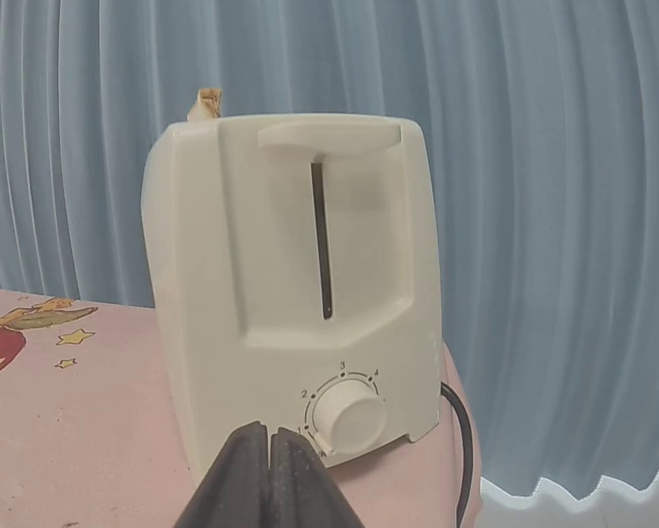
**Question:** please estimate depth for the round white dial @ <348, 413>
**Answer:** 5.4 in

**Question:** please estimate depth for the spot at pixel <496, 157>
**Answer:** 28.0 in

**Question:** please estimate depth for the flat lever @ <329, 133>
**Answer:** 4.4 in

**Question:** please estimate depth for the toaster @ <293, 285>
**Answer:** 5.1 in

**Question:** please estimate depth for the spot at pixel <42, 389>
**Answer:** 8.3 in

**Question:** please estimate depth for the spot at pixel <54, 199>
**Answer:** 39.4 in

